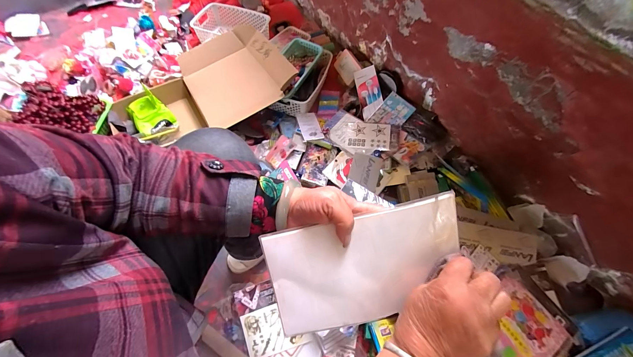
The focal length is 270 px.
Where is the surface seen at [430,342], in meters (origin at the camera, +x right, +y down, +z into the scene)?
(0.108, 0.154, 0.254)

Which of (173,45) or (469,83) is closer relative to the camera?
(469,83)

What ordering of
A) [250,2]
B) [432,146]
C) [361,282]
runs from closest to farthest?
[361,282] < [432,146] < [250,2]

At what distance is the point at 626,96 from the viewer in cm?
46.2

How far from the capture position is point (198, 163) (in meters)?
0.32

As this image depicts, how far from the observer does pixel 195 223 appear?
311 mm

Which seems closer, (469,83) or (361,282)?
(361,282)

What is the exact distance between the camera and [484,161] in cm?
81.6

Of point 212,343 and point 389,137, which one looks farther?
point 389,137

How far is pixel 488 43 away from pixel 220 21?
1.13 meters

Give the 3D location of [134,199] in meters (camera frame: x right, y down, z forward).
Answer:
(-0.199, 0.023, 0.295)

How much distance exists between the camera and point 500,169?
0.78 meters

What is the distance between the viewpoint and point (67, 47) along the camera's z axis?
1244 millimetres

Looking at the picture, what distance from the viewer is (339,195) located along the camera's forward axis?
0.30 m

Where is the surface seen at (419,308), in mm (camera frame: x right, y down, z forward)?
(101, 127, 264)

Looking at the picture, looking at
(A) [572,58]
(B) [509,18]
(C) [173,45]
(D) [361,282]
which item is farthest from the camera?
(C) [173,45]

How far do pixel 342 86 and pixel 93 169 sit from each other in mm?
910

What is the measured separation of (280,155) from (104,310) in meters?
0.66

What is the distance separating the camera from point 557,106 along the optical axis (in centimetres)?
56.2

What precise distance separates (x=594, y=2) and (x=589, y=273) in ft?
1.99

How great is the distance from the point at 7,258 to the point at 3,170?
0.06 m

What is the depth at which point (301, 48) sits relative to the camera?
1.02 meters

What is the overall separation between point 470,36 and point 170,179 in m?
0.72
